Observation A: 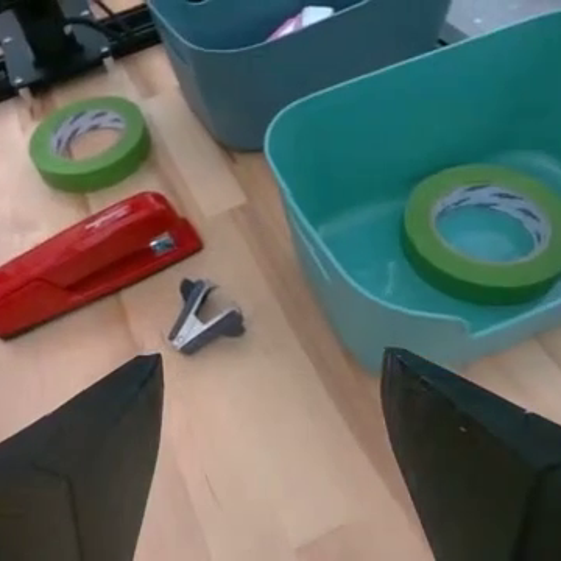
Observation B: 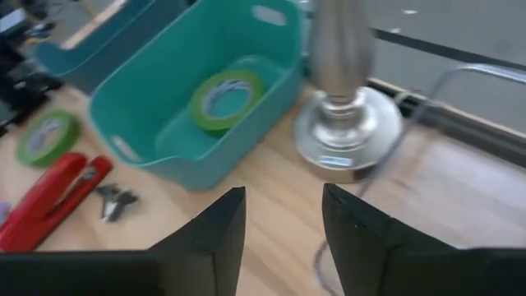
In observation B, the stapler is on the left.
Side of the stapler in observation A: left.
